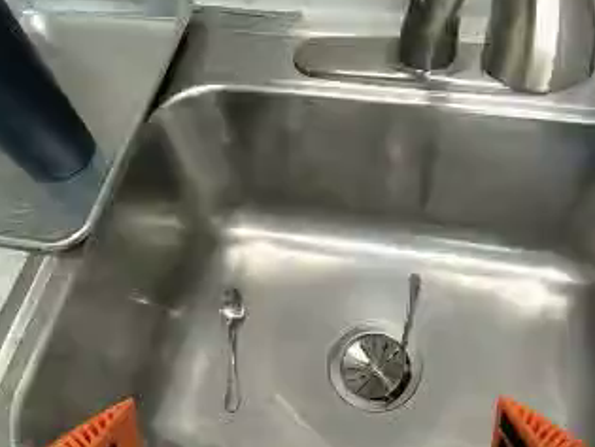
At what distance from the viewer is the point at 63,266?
1.312 ft

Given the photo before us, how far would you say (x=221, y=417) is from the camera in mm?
517

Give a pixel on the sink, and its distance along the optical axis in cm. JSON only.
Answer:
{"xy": [297, 268], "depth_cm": 60.9}

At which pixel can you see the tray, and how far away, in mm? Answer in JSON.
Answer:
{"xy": [108, 53], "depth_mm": 543}

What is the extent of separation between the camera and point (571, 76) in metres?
0.218

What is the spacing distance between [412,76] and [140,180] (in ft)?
0.942

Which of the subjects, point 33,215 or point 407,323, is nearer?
point 33,215

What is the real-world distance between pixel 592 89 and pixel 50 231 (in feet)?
1.703

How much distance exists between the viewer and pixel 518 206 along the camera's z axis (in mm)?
525

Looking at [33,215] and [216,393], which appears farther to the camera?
[216,393]

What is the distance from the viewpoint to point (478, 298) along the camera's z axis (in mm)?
566

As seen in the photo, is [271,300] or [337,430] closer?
[337,430]

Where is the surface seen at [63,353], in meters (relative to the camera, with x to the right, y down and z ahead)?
(-0.201, 0.112, 0.378)

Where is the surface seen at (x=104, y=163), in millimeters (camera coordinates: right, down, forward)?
(-183, -54, 453)

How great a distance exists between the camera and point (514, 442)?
0.148m

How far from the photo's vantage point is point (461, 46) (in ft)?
1.581

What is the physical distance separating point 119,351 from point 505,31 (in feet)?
1.361

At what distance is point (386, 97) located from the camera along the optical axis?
47.1 centimetres

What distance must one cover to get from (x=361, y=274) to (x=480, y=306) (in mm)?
158
